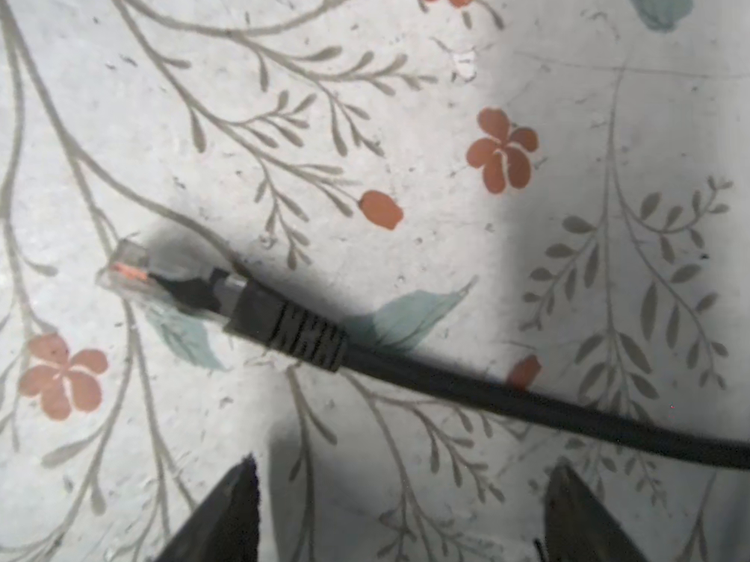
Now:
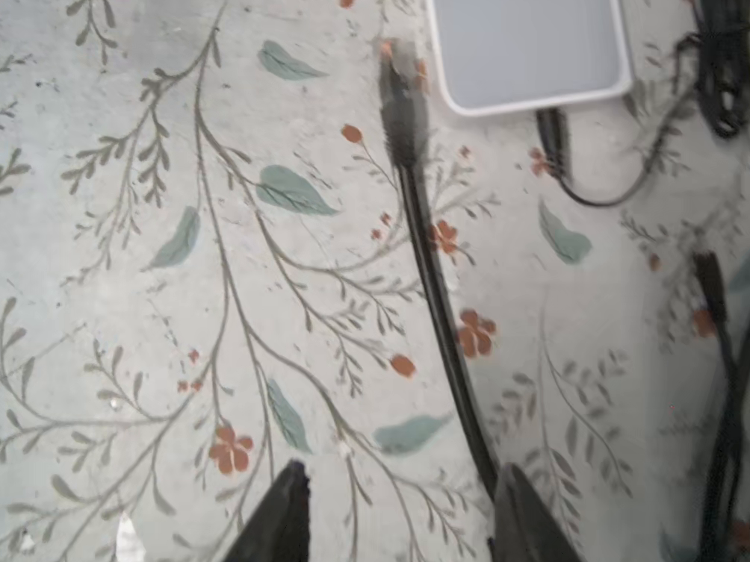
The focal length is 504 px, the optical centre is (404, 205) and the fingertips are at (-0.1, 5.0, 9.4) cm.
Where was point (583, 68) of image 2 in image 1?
out of view
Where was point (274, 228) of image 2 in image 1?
out of view
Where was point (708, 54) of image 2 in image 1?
out of view
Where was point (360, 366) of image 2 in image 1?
[303, 214]
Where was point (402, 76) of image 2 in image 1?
out of view
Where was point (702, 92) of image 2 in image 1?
out of view
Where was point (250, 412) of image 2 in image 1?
[95, 306]
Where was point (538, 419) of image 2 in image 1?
[601, 287]
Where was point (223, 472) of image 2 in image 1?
[53, 415]
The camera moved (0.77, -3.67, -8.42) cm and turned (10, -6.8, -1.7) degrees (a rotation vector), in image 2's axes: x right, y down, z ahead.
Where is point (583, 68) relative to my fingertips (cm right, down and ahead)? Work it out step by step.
In image 1: out of view, so can't triangulate
Estimated depth ≈ 17.8 cm
Right of the camera ≈ 6.3 cm
Down from the camera ≈ -4.6 cm
Offset = (right, down, depth) - fingertips = (6.3, -4.6, 17.8) - (-0.1, 5.0, 9.4) = (6.4, -9.6, 8.4) cm
Between the fingers? no
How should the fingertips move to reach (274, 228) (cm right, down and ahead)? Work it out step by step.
In image 1: out of view, so can't triangulate
Estimated depth ≈ 18.5 cm
Right of the camera = (x - centre x) · depth / focal length = (274 - 404) · 18.5 / 504 = -4.8 cm
Down from the camera = (y - centre y) · depth / focal length = (228 - 205) · 18.5 / 504 = 0.8 cm
Offset = (right, down, depth) - fingertips = (-4.8, 0.8, 18.5) - (-0.1, 5.0, 9.4) = (-4.7, -4.2, 9.1) cm
Between the fingers? no
